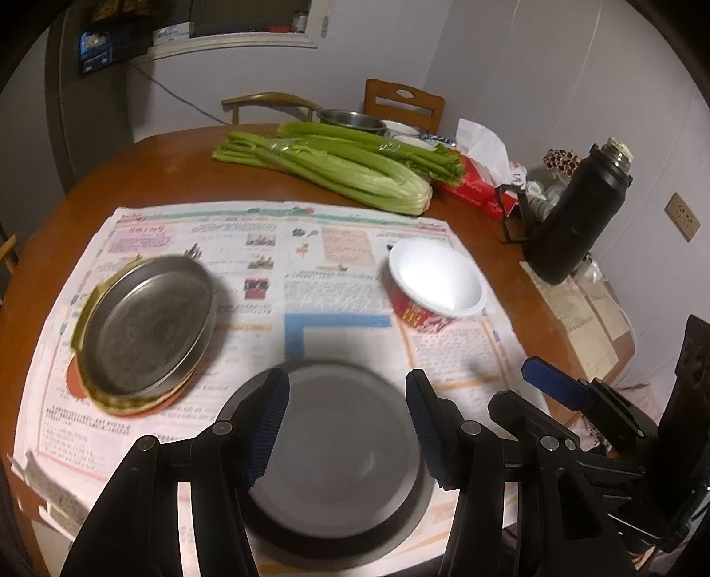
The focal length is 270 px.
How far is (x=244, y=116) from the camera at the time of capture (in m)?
1.034

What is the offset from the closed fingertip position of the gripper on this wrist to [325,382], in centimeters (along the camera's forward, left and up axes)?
(3.6, 1.6, -1.5)

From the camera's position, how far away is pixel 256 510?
11.2 cm

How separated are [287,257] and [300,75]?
4.073ft

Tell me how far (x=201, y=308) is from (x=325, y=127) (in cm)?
44.9

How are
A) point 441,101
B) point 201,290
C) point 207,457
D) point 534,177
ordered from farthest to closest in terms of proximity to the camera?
point 441,101 > point 534,177 > point 201,290 > point 207,457

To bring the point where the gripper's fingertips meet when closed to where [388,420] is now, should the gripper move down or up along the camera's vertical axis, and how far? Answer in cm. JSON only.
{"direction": "down", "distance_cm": 3.9}

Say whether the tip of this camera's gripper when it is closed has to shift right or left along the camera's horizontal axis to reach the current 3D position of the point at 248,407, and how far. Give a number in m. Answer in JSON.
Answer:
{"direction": "left", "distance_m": 0.036}

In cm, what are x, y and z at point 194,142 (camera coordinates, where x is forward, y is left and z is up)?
(46.9, 35.5, 36.6)

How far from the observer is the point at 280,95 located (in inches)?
37.81

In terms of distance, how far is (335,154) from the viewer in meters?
0.393

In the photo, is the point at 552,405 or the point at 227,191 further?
the point at 227,191

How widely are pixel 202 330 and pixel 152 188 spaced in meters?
0.358

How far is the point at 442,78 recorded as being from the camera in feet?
3.175

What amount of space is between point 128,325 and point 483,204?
0.584 m

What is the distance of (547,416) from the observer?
0.097 metres

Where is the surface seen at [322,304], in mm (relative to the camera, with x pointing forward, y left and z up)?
(267, 27, -1)

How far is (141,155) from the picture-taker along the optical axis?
0.411 meters

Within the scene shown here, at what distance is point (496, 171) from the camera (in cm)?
44.3

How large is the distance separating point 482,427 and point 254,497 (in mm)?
122

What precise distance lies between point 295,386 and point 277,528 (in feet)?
0.294

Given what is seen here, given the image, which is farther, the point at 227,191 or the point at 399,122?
the point at 399,122

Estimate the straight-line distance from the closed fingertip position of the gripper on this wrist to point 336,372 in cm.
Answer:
4.4

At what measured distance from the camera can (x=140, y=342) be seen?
0.576 ft

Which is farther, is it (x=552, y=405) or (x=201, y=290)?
(x=552, y=405)

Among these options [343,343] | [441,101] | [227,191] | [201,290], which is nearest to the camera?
[201,290]

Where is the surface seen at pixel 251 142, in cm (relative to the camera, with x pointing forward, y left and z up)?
(39.9, 17.4, 28.3)
